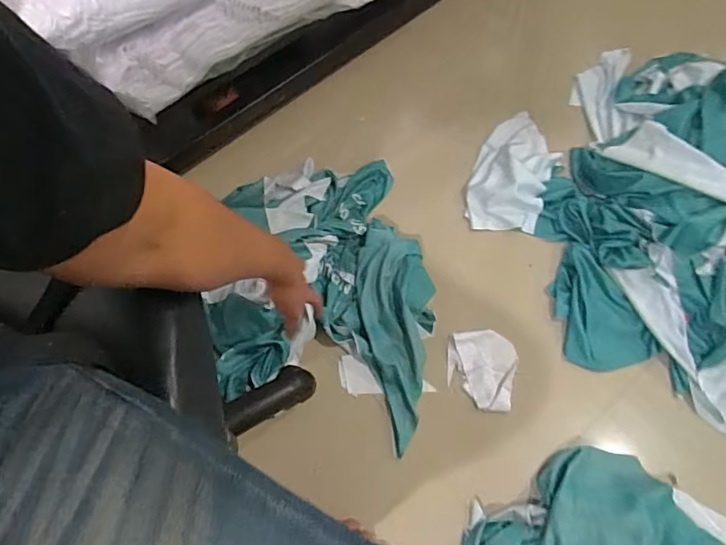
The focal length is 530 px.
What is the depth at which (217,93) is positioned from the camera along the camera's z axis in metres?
1.002

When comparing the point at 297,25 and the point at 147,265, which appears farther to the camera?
the point at 297,25

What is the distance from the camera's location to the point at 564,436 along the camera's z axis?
820mm

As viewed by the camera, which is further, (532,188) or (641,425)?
(532,188)

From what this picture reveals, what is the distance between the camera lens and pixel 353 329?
887mm

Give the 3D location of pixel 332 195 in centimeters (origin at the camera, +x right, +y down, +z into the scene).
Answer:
(-5.7, -14.4, 98.8)

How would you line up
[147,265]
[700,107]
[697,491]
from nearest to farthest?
[147,265]
[697,491]
[700,107]

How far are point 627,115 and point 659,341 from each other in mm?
437

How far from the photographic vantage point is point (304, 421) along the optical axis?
85.0 centimetres

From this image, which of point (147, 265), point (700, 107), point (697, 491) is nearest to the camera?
point (147, 265)

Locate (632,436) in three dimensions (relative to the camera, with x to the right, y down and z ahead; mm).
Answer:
(420, 256, 823)

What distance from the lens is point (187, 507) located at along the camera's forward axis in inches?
12.13

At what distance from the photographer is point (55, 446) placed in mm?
314

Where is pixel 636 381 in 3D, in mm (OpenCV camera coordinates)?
(440, 176, 849)

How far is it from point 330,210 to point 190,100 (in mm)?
331

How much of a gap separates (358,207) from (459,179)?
0.329 m

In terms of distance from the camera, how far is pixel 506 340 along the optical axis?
888mm

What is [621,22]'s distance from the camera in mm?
1272

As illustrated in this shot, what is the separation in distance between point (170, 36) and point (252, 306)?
1.437 feet

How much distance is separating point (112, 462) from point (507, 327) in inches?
27.80

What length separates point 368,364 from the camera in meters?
0.874

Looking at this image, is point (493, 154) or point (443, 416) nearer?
point (443, 416)

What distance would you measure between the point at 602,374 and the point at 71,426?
782 mm
